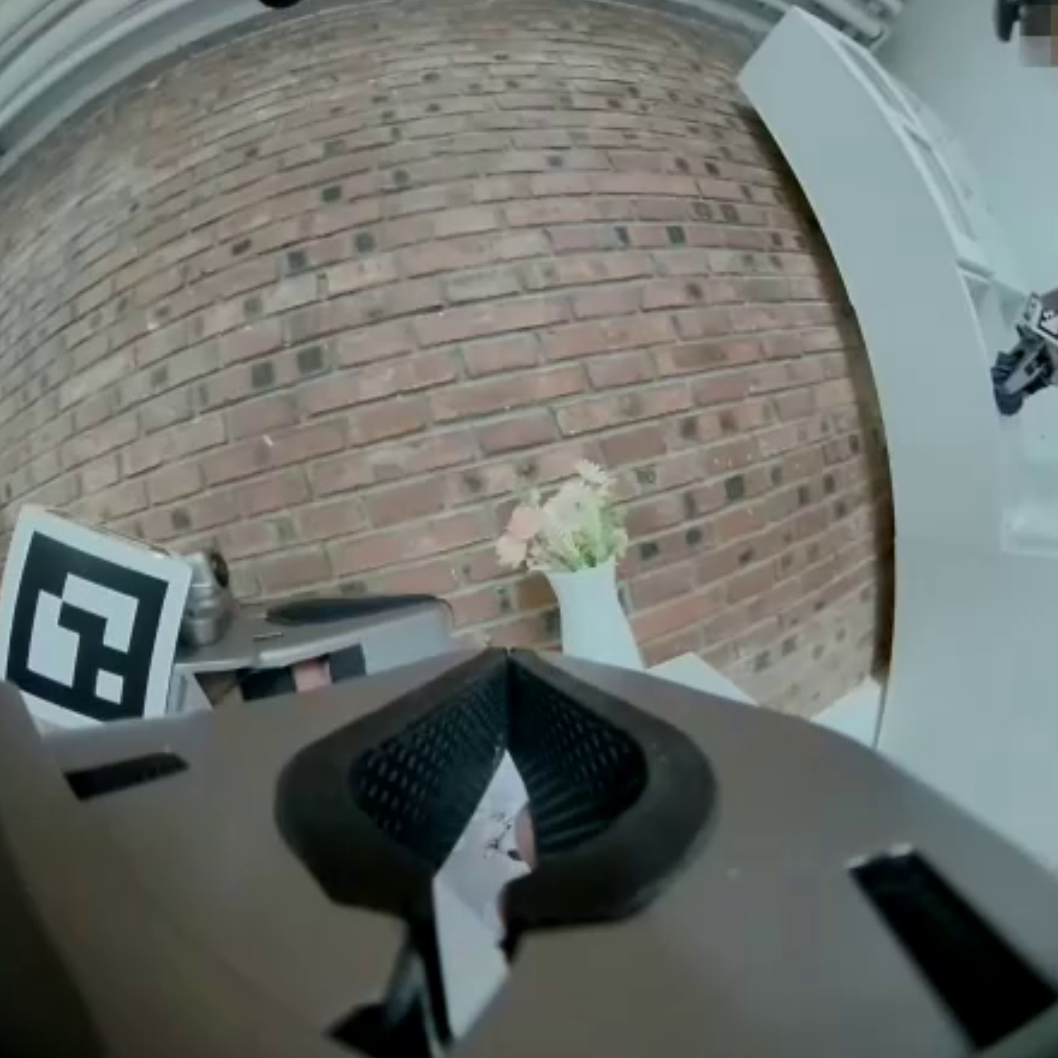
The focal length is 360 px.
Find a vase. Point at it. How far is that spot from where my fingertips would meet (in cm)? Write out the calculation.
Where the fingertips would meet: at (493, 650), depth ≈ 10.7 cm
Vase: at (595, 626), depth ≈ 36.8 cm
Forward = object depth − fingertip depth = 36.8 − 10.7 = 26.1 cm
Right of the fingertips ≈ 9.2 cm
Down from the fingertips ≈ 10.4 cm
Straight-line distance = √(forward² + right² + down²) = √(26.1² + 9.2² + 10.4²) = 29.6 cm
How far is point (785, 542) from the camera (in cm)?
58.9
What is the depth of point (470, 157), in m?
0.507
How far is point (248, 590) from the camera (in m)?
0.466
